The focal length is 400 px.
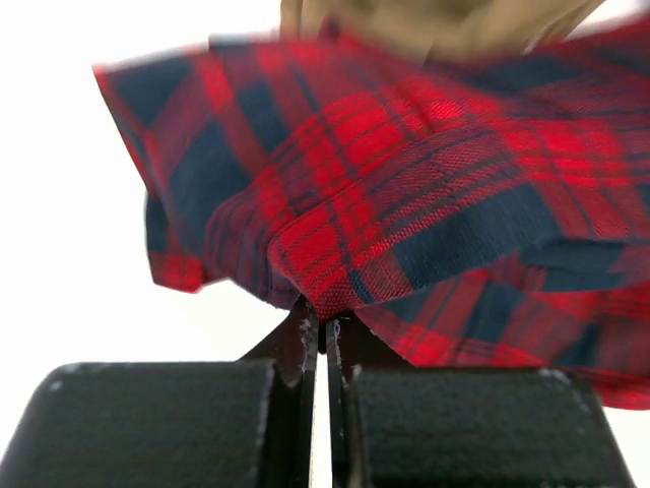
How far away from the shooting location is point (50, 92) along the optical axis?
1.071 feet

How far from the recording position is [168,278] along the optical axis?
0.304 metres

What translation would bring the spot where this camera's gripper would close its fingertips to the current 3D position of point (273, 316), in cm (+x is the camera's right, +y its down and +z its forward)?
(-4.1, 3.9, 15.4)

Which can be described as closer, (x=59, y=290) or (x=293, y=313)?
(x=293, y=313)

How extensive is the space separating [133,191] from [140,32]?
0.135 metres

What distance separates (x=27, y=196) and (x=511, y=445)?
0.383 metres

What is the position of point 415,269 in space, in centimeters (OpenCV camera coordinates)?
(2.8, 0.9, 12.9)

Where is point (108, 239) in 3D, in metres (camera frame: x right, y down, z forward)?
(-0.174, -0.001, 0.312)

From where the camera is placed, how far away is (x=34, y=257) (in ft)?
1.008

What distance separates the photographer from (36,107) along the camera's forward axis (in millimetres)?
324

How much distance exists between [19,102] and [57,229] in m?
0.111

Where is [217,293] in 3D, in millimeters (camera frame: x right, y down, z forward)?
(-86, 40, 306)

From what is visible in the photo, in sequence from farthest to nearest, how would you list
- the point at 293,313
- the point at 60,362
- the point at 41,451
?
the point at 60,362, the point at 293,313, the point at 41,451

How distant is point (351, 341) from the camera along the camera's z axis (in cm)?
9.4

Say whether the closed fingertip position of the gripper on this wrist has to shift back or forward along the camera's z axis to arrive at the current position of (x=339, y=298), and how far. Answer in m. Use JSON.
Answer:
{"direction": "back", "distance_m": 0.029}

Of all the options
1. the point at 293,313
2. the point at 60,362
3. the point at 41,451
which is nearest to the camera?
the point at 41,451

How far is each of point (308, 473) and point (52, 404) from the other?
0.186ft

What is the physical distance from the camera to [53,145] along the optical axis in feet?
1.050

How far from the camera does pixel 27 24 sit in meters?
0.333

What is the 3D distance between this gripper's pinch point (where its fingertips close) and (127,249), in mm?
225

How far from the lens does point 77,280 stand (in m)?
0.307

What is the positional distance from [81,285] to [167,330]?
0.250 feet

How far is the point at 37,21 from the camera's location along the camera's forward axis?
0.334 m

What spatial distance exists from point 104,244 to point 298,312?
0.259 metres

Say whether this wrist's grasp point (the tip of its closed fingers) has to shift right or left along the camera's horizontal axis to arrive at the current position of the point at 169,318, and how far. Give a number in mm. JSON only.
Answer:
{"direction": "left", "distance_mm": 121}

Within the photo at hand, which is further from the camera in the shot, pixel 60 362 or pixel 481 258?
pixel 60 362
